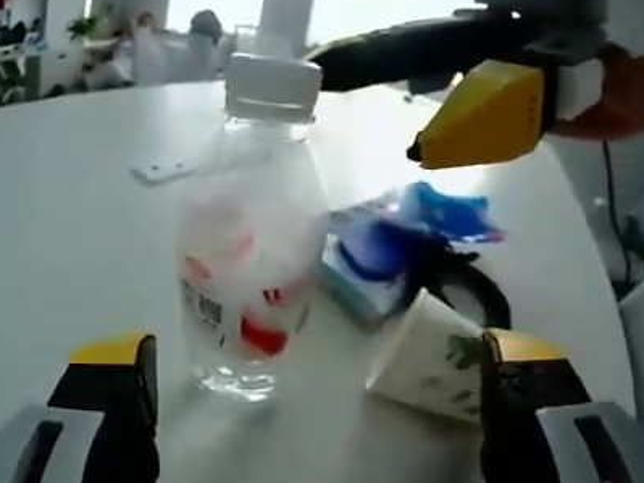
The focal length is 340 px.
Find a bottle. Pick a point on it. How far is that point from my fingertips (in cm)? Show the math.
Where the fingertips would meet: pixel (302, 324), depth ≈ 12.4 cm
Bottle: pixel (252, 210), depth ≈ 10.9 cm
Ahead = object depth - fingertip depth = 10.9 - 12.4 = -1.5 cm
Right of the fingertips ≈ -1.6 cm
Down from the fingertips ≈ -4.5 cm
Distance = √(ahead² + right² + down²) = √((-1.5)² + (-1.6)² + (-4.5)²) = 5.0 cm
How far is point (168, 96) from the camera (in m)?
0.82
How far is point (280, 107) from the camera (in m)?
0.10
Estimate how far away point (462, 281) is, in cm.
30.3
